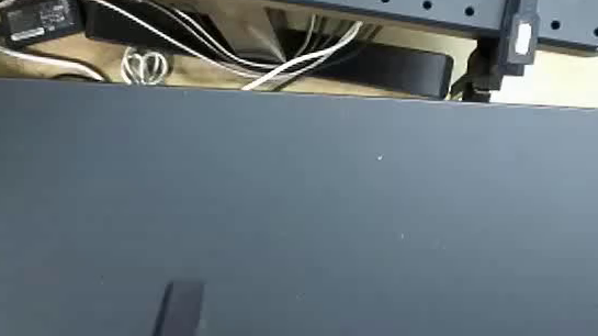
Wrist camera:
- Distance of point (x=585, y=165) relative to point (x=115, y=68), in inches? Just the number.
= 39.3
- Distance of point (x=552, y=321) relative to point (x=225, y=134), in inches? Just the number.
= 10.7
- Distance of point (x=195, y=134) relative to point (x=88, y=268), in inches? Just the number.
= 5.1
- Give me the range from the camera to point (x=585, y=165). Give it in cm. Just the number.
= 58.2
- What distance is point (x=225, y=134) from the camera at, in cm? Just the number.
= 59.3
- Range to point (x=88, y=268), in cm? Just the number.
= 59.3
